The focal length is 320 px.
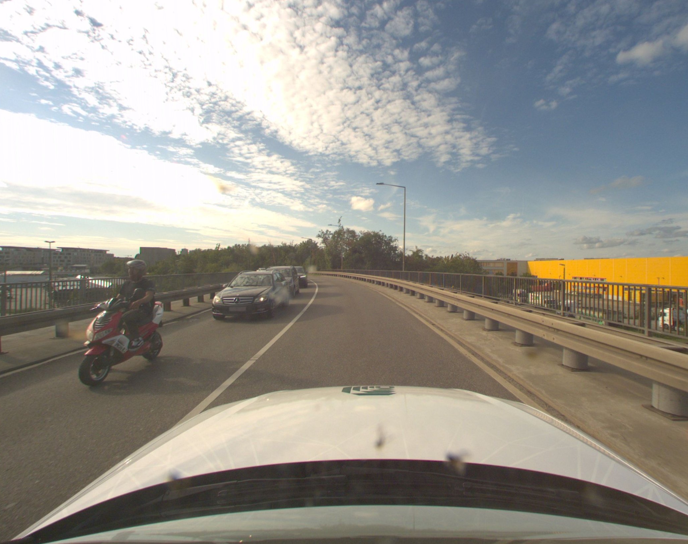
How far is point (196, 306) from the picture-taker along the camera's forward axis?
1279 centimetres

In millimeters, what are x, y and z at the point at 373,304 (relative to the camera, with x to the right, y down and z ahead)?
(1178, 1254, 12614)

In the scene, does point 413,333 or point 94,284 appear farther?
point 94,284

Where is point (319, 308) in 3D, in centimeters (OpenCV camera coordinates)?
(-85, 132, 1206)

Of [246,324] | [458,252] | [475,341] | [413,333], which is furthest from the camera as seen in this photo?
[458,252]

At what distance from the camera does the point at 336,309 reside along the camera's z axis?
451 inches

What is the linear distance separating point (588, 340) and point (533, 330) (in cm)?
105

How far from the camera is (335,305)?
12.8 meters

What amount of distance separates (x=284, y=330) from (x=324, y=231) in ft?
206

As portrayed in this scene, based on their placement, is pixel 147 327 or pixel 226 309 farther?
pixel 226 309

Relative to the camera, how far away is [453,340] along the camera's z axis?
635cm

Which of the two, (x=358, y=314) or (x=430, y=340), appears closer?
(x=430, y=340)

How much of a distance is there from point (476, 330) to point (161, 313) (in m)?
6.12

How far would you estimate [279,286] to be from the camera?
11.0 m

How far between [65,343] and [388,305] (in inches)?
351

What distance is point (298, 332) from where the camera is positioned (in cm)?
770

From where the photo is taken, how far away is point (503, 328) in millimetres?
6870

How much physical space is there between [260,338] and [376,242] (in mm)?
51586

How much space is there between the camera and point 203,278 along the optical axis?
2136 cm

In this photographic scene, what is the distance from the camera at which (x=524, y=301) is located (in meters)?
10.2

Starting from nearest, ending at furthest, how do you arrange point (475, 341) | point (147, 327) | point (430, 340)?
1. point (147, 327)
2. point (475, 341)
3. point (430, 340)

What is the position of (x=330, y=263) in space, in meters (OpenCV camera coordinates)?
(-2.51, -1.73, 65.11)

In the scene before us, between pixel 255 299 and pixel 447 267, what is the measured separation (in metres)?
54.2
